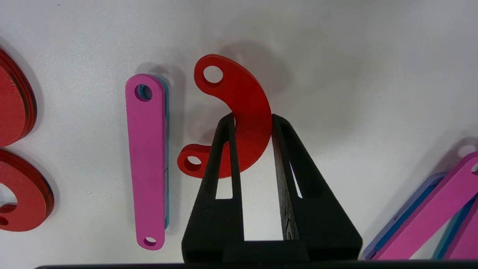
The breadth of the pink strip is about 21 millimetres.
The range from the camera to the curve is 121 millimetres.
